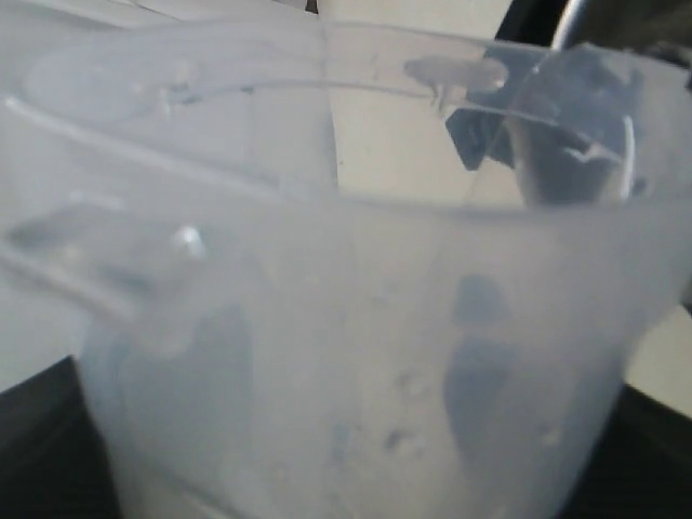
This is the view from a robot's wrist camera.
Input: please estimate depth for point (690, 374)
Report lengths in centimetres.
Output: Around 17.0 cm
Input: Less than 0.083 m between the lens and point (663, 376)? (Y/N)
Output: N
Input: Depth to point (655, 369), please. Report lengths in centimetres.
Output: Around 18.2 cm
